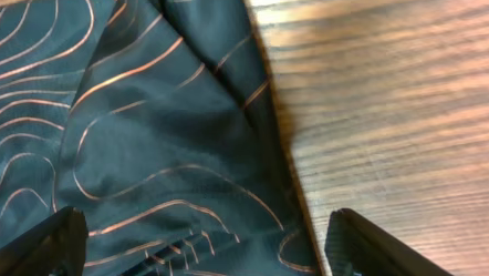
What is the cloth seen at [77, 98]'s position relative to the fingertips, in the tool frame?
Options: 6 cm left, 0 cm up, 7 cm forward | 6 cm right, 0 cm up, 7 cm forward
Answer:
6 cm left, 0 cm up, 7 cm forward
